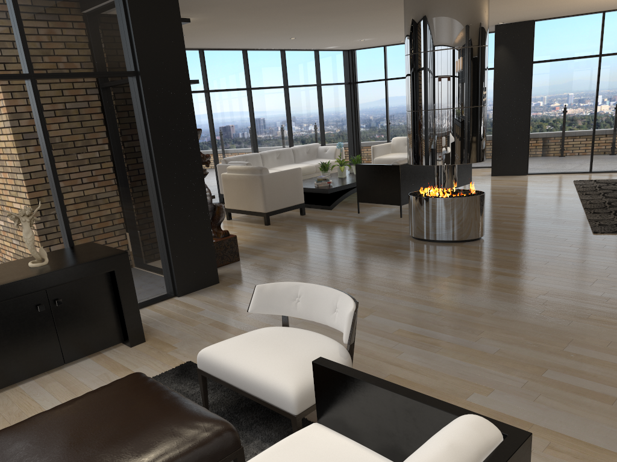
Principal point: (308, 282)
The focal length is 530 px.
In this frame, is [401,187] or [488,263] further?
[401,187]

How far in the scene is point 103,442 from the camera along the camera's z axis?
2.07 m

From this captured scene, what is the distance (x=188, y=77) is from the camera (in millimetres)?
4810

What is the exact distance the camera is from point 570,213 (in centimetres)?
705

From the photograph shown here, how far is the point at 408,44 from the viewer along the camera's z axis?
5769 mm

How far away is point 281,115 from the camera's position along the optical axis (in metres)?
10.9

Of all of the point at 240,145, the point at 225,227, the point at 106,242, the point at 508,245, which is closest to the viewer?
the point at 106,242

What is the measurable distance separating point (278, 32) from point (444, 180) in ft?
13.0

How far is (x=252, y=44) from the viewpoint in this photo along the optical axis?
9.45 metres

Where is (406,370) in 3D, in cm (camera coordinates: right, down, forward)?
(62, 56, 340)

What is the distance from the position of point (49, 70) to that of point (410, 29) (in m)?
3.63

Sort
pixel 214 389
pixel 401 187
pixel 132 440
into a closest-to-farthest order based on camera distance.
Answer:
1. pixel 132 440
2. pixel 214 389
3. pixel 401 187

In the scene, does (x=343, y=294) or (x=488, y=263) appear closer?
(x=343, y=294)

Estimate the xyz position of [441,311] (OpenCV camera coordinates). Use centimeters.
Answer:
(107, 24, 426)

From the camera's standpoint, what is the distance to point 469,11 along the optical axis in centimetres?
535

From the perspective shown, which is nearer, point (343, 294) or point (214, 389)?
point (343, 294)

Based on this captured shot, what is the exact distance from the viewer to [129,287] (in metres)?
4.00

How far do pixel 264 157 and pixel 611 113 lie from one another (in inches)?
250

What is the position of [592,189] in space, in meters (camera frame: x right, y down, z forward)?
(4.45, -1.44, 8.33)

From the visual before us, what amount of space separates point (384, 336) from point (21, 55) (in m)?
3.39

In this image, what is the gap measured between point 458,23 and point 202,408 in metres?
4.85

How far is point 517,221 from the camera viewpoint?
6850 mm

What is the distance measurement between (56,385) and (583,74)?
9880mm
